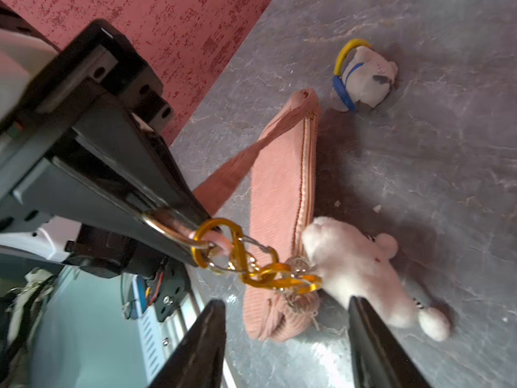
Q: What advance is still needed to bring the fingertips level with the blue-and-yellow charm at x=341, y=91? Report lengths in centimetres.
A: 28.5 centimetres more.
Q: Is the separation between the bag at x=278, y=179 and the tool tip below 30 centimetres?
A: yep
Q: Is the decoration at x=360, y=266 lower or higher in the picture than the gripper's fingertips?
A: In the picture, the decoration at x=360, y=266 appears higher than the gripper's fingertips.
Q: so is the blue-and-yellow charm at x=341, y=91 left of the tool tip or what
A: nope
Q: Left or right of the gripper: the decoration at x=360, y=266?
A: The decoration at x=360, y=266? right.
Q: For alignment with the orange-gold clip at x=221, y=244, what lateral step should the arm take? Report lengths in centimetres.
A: Roughly 3.0 centimetres left.
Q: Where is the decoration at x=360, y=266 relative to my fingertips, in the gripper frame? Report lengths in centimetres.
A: It's 5.2 centimetres right, 6.3 centimetres down and 8.0 centimetres forward in the gripper's frame.
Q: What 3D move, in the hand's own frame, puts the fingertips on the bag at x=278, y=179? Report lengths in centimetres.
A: The TCP reaches the bag at x=278, y=179 after a tool-frame translation of 0.8 centimetres left, 9.4 centimetres down and 24.0 centimetres forward.
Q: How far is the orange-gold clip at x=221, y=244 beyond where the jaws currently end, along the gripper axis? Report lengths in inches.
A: 1.5 inches.
